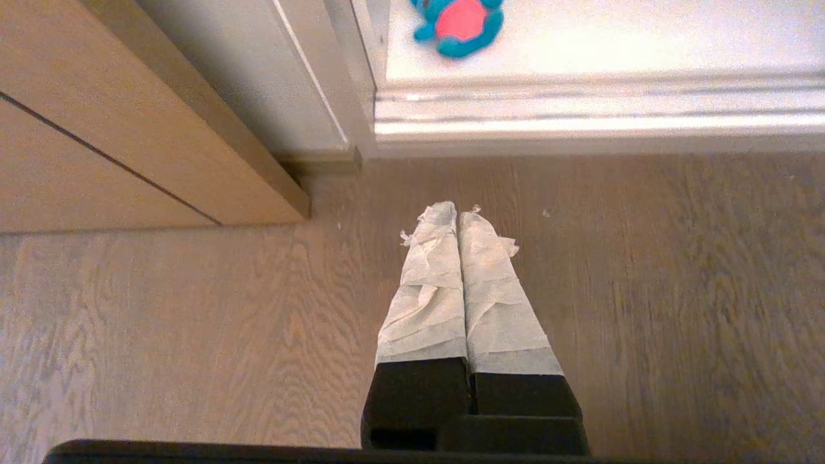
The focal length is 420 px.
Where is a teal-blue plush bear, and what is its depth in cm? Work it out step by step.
Pixel: (465, 21)
Edge pixels: (417, 29), (500, 29)
Apparent span = 500 - 417 = 83 px
Physical span ≈ 13.2 cm
Depth = focal length × physical span / apparent span = 420 × 13.2 / 83 = 66.8 cm
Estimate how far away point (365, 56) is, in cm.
63.1
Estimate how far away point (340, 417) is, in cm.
62.4
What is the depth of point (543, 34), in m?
0.694
